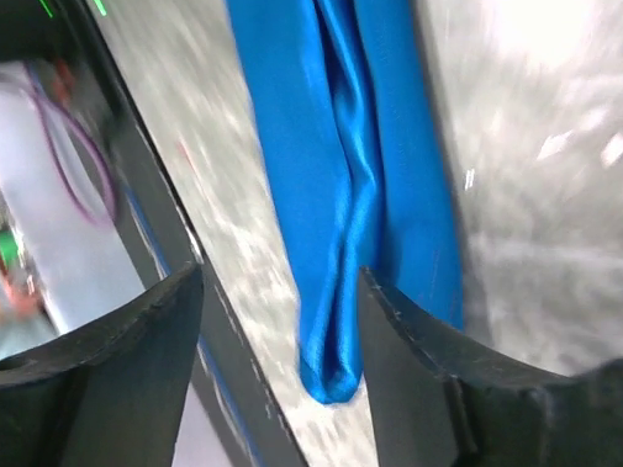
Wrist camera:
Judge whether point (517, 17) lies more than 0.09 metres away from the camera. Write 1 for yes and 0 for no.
1

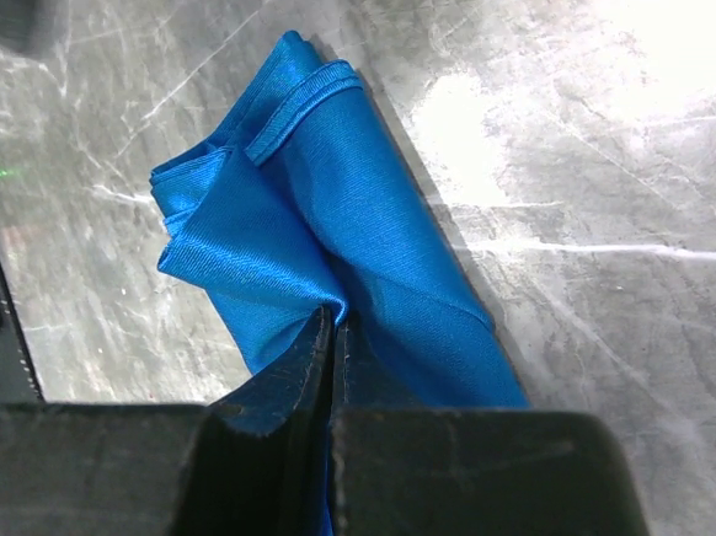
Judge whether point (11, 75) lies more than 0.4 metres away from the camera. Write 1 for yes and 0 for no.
0

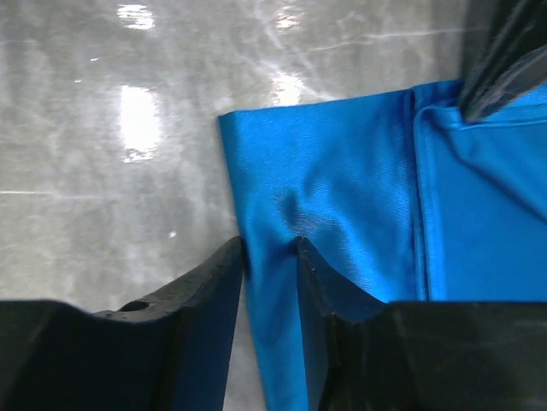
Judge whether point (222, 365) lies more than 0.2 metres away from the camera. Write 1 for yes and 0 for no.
0

